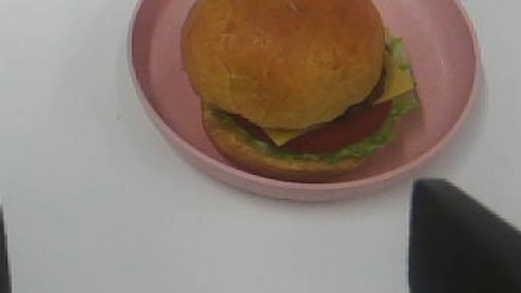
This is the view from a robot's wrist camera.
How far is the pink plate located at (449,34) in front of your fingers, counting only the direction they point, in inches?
Roughly 12.7 inches.

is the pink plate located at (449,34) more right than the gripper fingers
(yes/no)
yes

